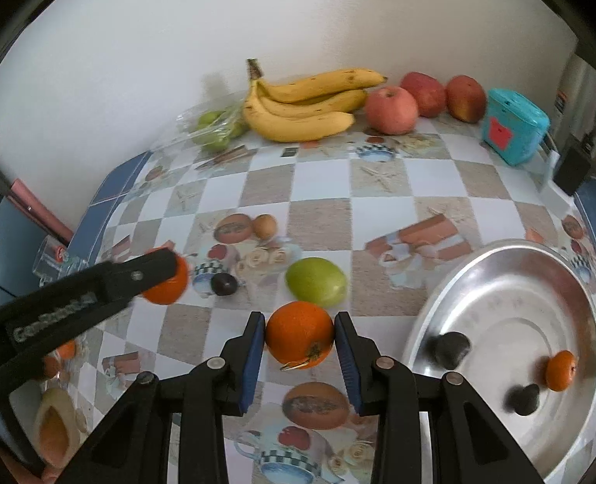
Comparing the spot at pixel x=279, y=337 and the spot at pixel x=452, y=306, the more distant object is the spot at pixel x=452, y=306.
The camera's distance to the spot at pixel x=165, y=296 comes out to 0.134 m.
Along the camera's viewing axis, the spot at pixel x=194, y=306 is 0.227 m out.
The camera depth at the spot at pixel x=481, y=309 is 0.150 m.
Between the spot at pixel x=280, y=193 and the spot at pixel x=396, y=236, the one closer to the camera is the spot at pixel x=396, y=236.
